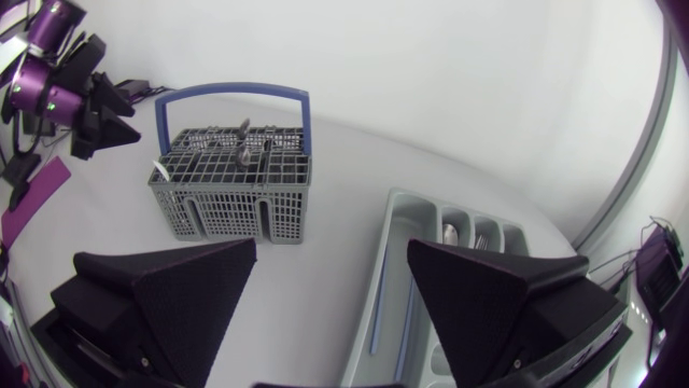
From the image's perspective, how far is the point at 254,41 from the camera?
2.051ft

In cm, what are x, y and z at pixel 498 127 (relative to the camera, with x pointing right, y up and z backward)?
(44.5, 14.6, -54.4)

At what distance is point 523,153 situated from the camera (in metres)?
0.551

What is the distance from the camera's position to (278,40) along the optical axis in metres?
0.606

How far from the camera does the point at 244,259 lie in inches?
3.90

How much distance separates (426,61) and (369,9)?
0.193 meters

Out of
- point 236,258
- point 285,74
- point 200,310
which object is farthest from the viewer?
point 285,74

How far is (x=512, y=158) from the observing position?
1.882 ft

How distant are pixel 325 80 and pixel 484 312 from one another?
0.672m

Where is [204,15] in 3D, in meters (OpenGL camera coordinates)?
(-0.446, 0.567, -0.605)

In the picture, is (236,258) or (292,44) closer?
(236,258)

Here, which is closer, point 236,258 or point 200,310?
point 200,310

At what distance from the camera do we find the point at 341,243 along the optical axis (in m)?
0.375

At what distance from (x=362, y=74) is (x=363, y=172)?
0.272m

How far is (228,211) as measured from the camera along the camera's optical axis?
0.297 meters

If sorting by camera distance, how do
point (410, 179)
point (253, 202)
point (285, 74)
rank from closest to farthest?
1. point (253, 202)
2. point (410, 179)
3. point (285, 74)

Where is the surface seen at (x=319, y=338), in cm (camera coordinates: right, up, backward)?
(-1.9, -19.0, -25.3)

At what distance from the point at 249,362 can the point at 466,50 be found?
0.719 metres

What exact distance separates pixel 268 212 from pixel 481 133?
0.580 meters

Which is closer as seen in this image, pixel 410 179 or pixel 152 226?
pixel 152 226

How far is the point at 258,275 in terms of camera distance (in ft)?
1.021

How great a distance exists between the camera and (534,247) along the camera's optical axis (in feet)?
1.318

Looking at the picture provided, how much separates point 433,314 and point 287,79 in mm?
712
